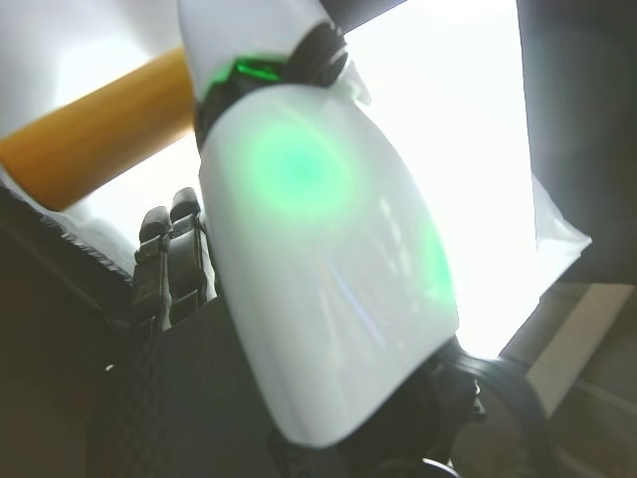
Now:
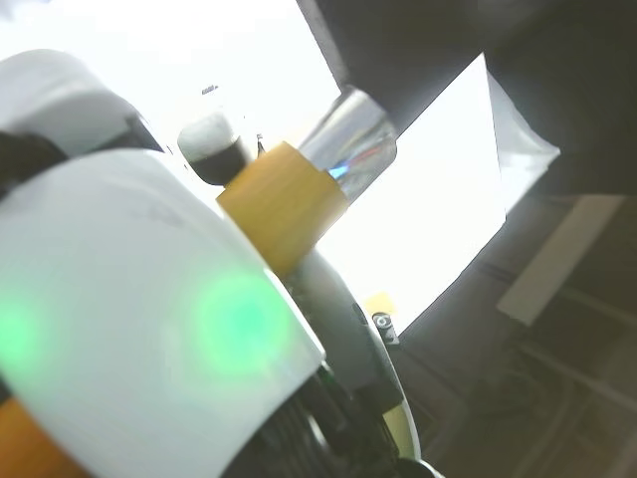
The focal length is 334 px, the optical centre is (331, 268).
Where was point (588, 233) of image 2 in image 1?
[601, 325]
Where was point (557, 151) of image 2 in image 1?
[589, 240]
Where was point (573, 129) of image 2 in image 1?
[603, 221]
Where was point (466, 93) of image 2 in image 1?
[513, 182]
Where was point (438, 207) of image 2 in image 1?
[484, 285]
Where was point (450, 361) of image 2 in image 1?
[465, 457]
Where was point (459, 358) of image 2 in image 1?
[475, 454]
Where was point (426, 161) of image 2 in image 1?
[477, 240]
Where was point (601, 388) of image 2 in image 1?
out of view
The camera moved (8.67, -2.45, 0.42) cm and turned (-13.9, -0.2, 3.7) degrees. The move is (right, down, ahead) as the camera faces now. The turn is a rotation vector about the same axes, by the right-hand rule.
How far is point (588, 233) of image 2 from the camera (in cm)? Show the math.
Same point in image 1: (601, 325)
Lens distortion: too large to triangulate
Estimated depth ≈ 192.4 cm
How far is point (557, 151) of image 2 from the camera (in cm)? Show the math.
Same point in image 1: (589, 240)
Lens distortion: too large to triangulate
Estimated depth ≈ 60.9 cm
